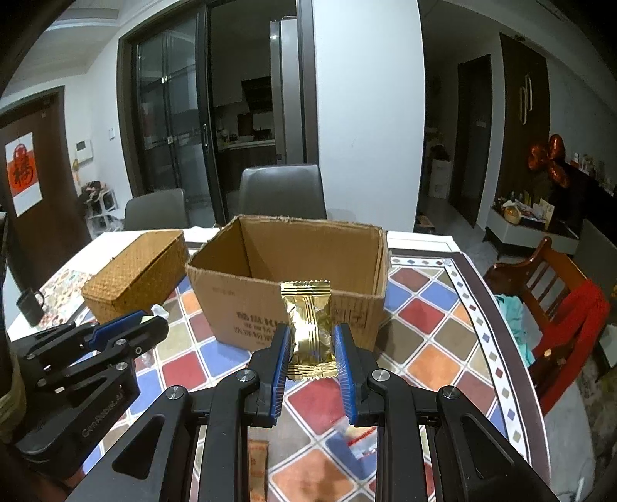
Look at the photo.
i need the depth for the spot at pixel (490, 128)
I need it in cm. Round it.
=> About 168 centimetres
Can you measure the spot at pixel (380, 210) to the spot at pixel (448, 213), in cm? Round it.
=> About 189 centimetres
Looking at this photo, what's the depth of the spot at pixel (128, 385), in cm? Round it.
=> About 8 centimetres
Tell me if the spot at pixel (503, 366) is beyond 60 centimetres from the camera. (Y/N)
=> N
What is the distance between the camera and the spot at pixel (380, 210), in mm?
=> About 1383 millimetres
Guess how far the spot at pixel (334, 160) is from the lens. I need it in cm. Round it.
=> About 125 centimetres
